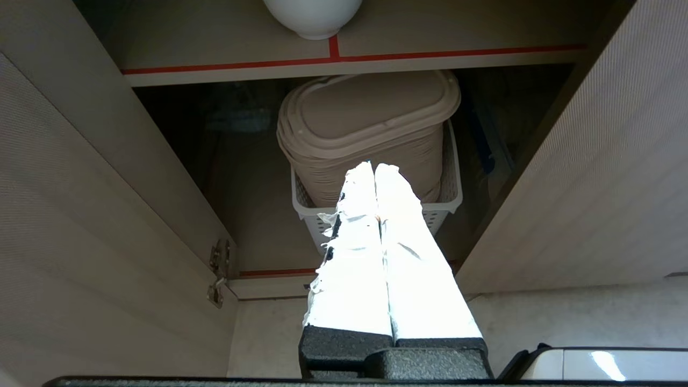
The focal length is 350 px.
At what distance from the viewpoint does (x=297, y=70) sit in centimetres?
37.0

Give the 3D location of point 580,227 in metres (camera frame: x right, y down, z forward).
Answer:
(0.313, 0.036, 0.456)

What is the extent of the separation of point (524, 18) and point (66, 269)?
0.520 meters

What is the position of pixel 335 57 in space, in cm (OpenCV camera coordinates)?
(-0.9, -15.1, 36.7)

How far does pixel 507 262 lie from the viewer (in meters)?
0.550

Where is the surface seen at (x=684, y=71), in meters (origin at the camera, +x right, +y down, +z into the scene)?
(0.238, -0.090, 0.241)

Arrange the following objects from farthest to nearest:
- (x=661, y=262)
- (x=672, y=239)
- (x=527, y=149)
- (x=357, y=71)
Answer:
(x=661, y=262), (x=672, y=239), (x=357, y=71), (x=527, y=149)

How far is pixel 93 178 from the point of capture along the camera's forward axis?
311 millimetres

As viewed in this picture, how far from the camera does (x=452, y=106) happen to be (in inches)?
17.79

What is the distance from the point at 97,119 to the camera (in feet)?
1.055

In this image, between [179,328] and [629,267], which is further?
[629,267]

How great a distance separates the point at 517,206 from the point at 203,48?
0.389 m

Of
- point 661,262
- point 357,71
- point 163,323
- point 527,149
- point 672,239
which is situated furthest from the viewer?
point 661,262

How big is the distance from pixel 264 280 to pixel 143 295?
0.273 metres

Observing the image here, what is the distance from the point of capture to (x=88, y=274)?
0.305 meters

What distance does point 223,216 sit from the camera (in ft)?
2.531

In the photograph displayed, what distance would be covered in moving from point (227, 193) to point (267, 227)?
13.8 cm

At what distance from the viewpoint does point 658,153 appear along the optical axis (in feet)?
1.059

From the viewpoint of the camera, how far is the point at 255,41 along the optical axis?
0.380 m

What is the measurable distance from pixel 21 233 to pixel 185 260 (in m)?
0.238

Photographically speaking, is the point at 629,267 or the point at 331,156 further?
the point at 629,267

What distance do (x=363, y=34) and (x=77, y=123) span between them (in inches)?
11.45

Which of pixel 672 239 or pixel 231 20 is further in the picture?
pixel 672 239
